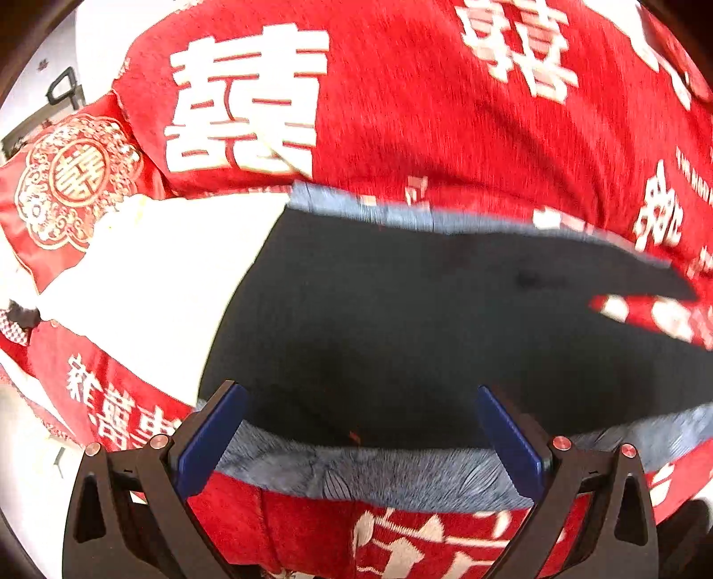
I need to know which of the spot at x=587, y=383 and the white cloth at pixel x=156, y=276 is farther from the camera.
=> The white cloth at pixel x=156, y=276
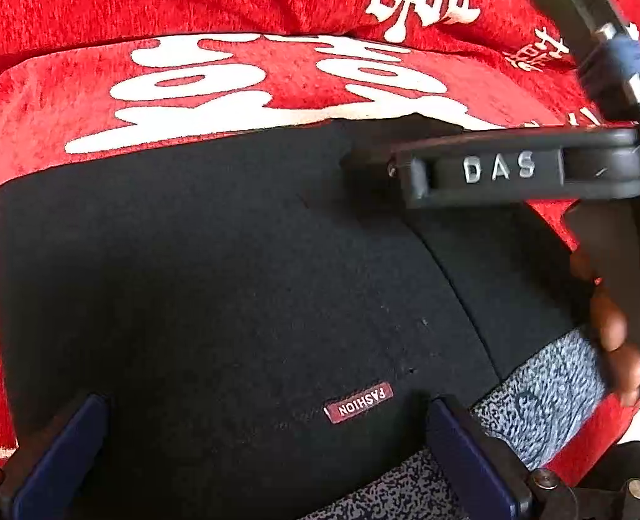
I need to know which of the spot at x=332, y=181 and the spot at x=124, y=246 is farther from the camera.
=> The spot at x=332, y=181
